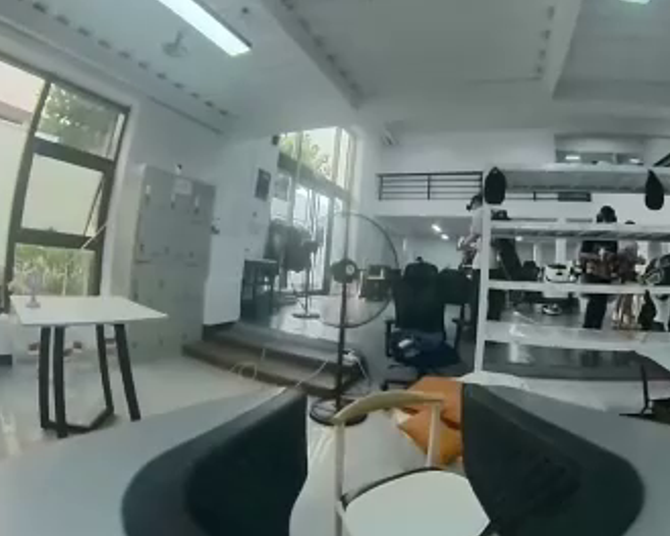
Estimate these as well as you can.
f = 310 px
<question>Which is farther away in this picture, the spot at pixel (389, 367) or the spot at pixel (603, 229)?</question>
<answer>the spot at pixel (389, 367)</answer>
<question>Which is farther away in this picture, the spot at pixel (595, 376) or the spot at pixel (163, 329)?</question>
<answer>the spot at pixel (163, 329)</answer>
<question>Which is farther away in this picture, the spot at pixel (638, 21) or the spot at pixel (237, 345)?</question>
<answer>the spot at pixel (237, 345)</answer>
